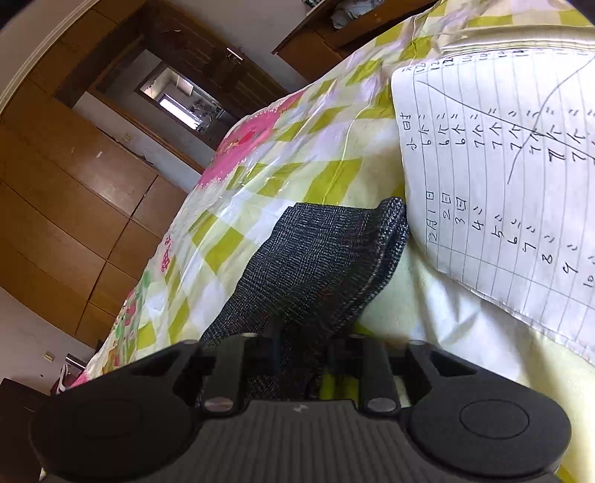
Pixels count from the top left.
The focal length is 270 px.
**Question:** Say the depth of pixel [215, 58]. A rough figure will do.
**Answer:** 1.96 m

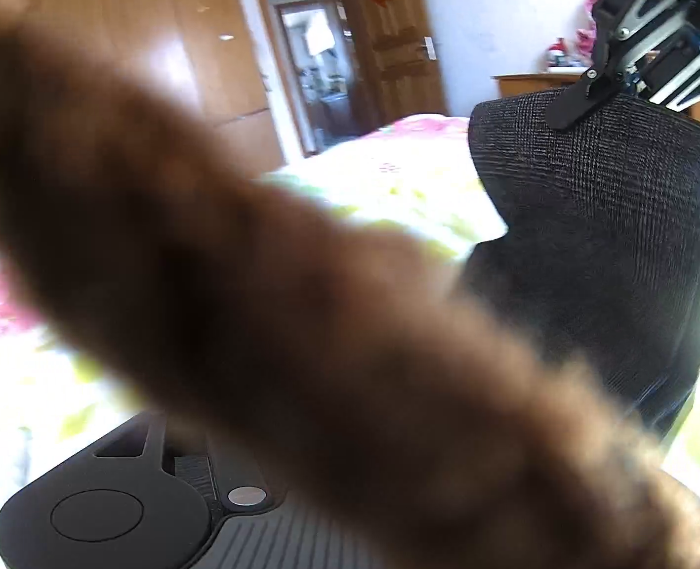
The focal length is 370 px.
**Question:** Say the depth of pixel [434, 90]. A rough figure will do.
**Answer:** 2.38 m

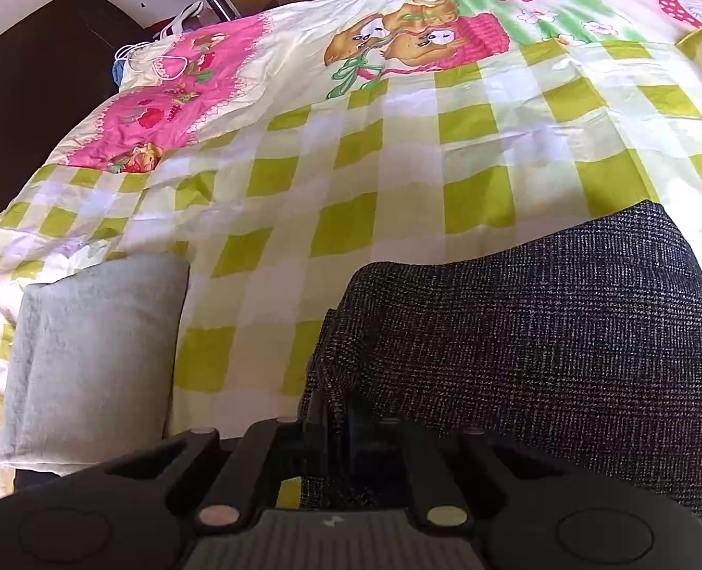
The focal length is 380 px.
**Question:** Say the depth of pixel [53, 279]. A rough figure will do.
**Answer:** 0.45 m

